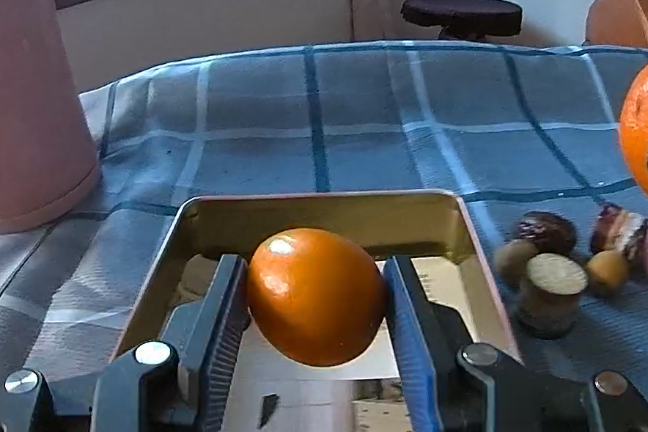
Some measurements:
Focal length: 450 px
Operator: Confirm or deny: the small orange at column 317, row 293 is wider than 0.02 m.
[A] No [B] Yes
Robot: B
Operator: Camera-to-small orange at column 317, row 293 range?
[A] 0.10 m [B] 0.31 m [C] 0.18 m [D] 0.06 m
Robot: A
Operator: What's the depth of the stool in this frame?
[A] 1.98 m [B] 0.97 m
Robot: A
